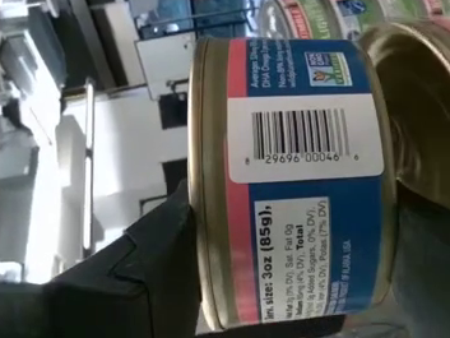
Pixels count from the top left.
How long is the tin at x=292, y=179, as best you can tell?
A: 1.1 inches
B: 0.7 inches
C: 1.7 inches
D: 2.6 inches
D
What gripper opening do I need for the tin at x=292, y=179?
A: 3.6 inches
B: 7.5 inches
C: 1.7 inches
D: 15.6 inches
C
